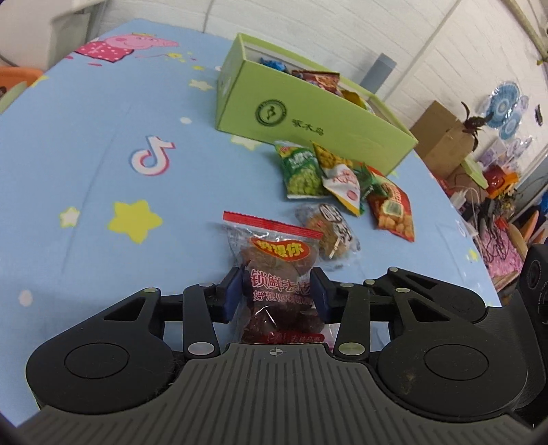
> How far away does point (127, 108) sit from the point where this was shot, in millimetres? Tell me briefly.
Point (127, 108) has a depth from the camera of 232 mm.
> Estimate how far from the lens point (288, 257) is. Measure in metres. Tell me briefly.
From the viewpoint of this photo, point (288, 257) is 0.159 m away.
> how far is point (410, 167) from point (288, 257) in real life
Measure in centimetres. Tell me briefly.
The 3D distance between point (288, 257) and point (410, 167) comes to 51.3 cm.
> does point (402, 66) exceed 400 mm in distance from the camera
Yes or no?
yes
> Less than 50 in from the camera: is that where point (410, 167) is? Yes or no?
yes
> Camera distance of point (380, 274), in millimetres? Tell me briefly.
From the lens, point (380, 274) is about 252 mm away.
